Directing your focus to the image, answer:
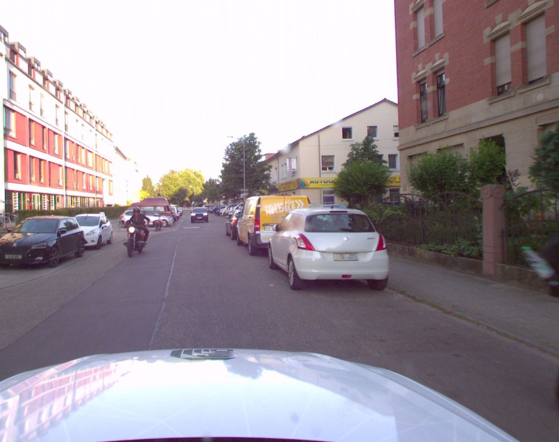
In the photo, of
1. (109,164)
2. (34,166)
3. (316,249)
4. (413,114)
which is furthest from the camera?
(109,164)

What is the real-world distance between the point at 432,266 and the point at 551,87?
8.68 metres

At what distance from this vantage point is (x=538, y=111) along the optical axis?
1475 centimetres

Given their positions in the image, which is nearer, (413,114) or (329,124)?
(413,114)

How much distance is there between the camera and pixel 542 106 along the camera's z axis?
47.6 ft

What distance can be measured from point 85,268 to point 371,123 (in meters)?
36.8

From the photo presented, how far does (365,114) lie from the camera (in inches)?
1647

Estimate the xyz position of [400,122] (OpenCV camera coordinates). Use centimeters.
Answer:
(630, -541, 2291)

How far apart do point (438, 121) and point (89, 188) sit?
4788cm

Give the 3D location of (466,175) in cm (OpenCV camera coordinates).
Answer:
(380, -97, 920)

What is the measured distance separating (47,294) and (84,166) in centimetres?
4983

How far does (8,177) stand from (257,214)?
27.4m

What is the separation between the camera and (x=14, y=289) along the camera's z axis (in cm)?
720

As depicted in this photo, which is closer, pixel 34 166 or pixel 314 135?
pixel 34 166

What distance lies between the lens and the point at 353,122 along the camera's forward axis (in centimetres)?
4126

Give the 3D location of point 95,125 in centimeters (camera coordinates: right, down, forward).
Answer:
(-2905, -1486, 5593)

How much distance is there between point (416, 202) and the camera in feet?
41.8

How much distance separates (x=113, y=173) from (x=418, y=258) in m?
69.2

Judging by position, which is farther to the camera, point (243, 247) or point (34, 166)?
point (34, 166)

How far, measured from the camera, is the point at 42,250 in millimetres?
9666

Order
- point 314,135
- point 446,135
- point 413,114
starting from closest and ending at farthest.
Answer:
point 446,135, point 413,114, point 314,135

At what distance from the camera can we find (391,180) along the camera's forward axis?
43.9ft

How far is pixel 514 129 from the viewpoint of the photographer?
1574 cm
